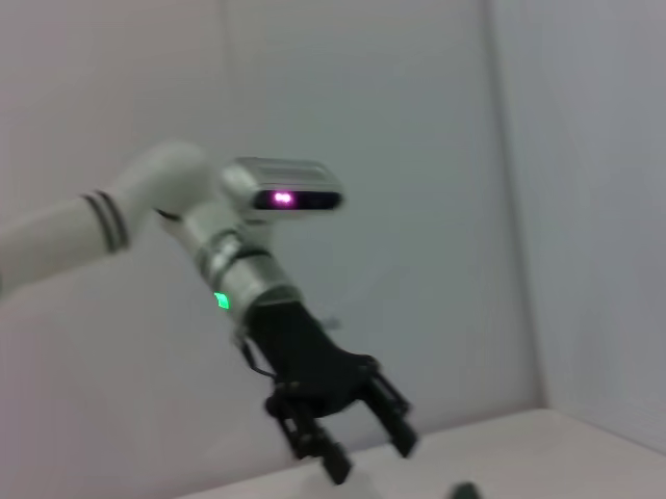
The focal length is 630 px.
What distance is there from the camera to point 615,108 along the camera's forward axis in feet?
2.16

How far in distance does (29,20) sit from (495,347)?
737 mm

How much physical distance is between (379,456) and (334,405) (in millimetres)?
429

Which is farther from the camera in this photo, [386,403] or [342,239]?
[342,239]

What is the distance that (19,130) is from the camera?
2.490 feet

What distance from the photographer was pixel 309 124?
32.82 inches

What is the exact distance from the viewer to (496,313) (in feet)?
2.96

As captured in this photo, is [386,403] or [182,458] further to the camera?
[182,458]

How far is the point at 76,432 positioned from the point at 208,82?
47.2cm

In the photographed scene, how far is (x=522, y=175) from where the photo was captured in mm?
863

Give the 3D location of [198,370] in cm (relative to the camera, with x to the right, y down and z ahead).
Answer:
(-18.4, 15.6, 82.2)

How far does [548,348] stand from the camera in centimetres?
87.8

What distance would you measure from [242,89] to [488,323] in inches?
18.40

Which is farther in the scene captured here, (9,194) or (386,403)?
(9,194)

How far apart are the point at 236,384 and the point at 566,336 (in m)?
0.44

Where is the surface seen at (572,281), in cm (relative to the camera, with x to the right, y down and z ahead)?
(29.0, 3.8, 78.9)

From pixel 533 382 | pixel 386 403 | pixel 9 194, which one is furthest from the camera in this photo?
pixel 533 382

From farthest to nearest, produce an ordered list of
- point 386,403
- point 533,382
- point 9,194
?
point 533,382
point 9,194
point 386,403

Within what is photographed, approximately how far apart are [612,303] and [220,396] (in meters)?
0.50

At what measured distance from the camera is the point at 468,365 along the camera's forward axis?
0.90 metres

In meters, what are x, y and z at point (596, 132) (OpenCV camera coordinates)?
(0.281, -0.130, 0.695)

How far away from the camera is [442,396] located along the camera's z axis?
2.928 feet

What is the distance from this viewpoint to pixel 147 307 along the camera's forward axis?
80.5 cm
